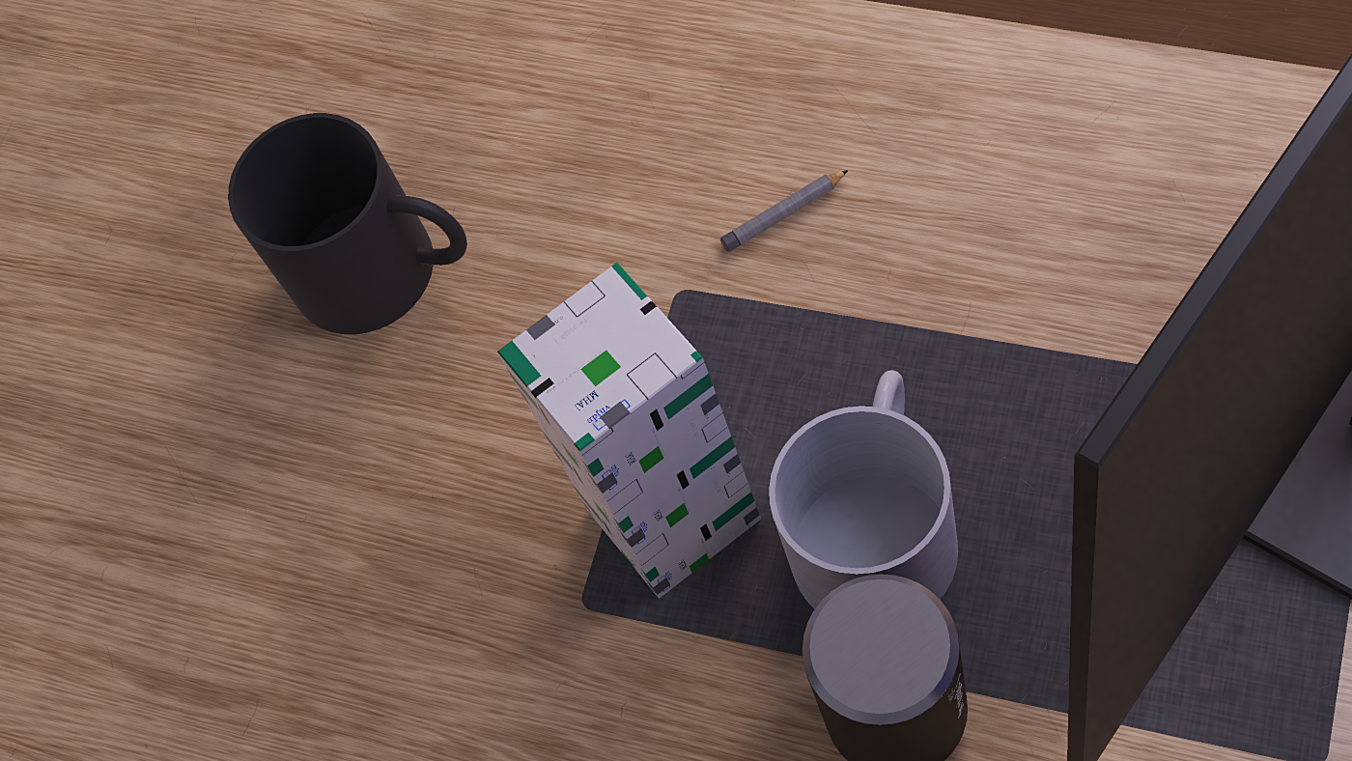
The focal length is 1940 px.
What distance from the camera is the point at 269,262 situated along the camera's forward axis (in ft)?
3.633

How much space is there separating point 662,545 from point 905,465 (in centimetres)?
13.8

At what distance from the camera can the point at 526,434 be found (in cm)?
112.1

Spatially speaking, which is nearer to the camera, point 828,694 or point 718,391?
point 828,694

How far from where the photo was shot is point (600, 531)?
1087mm

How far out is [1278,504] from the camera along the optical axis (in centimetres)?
101.5

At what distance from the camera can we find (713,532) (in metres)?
1.044

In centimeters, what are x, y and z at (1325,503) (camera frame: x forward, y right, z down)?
(101.1, 33.8, 6.4)

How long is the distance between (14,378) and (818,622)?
22.12 inches

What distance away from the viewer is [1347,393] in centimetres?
103.5

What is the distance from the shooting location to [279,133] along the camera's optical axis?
1.124 meters

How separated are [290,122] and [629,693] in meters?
0.381

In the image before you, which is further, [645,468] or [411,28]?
[411,28]

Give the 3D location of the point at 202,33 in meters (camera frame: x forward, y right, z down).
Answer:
(1.293, -0.315, -0.231)

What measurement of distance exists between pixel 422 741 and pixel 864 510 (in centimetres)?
27.0

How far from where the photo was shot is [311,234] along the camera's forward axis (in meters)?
1.203

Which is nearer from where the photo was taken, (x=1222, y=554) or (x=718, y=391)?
(x=1222, y=554)
